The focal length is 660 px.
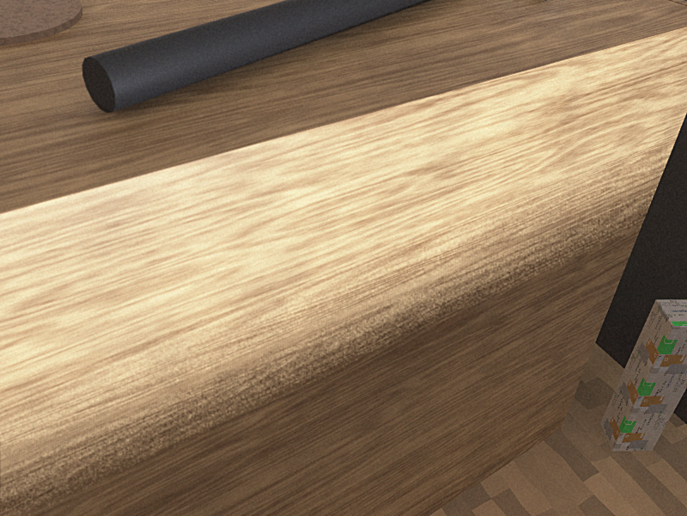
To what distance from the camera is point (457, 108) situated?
13.49 inches

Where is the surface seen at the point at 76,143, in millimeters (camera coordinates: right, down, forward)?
(-110, -47, 275)

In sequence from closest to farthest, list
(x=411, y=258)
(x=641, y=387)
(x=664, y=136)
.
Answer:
1. (x=411, y=258)
2. (x=664, y=136)
3. (x=641, y=387)

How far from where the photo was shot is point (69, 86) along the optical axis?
317mm

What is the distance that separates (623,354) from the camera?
88.4cm

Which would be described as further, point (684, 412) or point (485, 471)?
point (684, 412)

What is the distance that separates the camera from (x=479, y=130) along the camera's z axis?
1.190ft

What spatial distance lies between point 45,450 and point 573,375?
1.661ft

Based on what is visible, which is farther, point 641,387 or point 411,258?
point 641,387

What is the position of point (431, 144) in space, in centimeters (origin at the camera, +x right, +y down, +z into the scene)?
(4.6, -5.9, 34.6)

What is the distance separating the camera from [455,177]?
0.37 meters

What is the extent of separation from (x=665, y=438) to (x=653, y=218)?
25.1 cm

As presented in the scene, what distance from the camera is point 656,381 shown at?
2.088 feet

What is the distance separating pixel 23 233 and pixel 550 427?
599mm

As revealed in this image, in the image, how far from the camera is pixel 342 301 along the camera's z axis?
375 millimetres

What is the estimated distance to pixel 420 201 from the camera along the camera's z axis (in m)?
0.37

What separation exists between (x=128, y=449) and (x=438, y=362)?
229 mm
